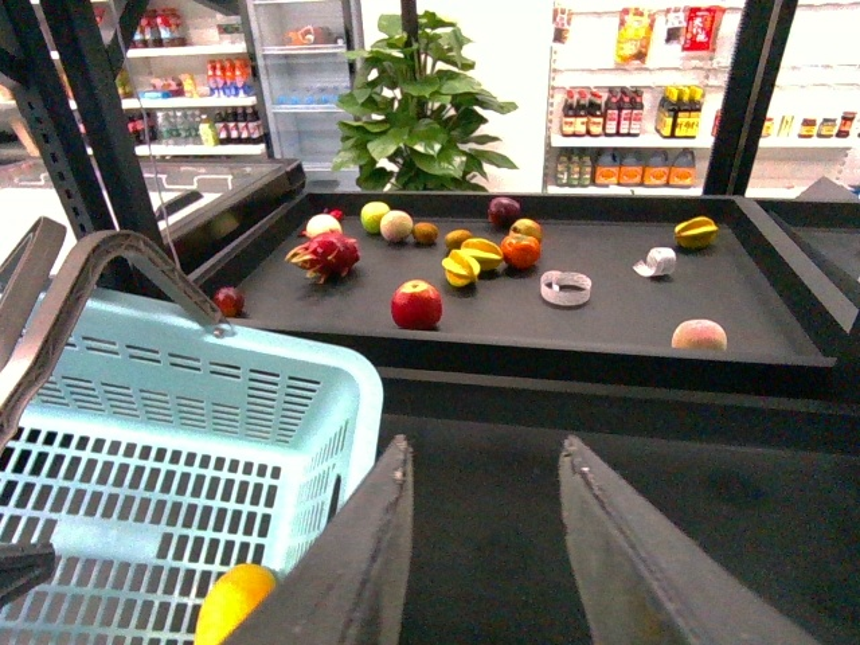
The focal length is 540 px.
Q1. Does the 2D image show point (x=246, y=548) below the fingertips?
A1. yes

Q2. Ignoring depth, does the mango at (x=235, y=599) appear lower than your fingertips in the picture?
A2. yes

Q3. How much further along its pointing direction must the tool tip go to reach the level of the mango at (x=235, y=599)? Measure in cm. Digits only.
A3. 18.4

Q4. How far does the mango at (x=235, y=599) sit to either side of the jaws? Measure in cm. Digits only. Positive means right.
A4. -16.5

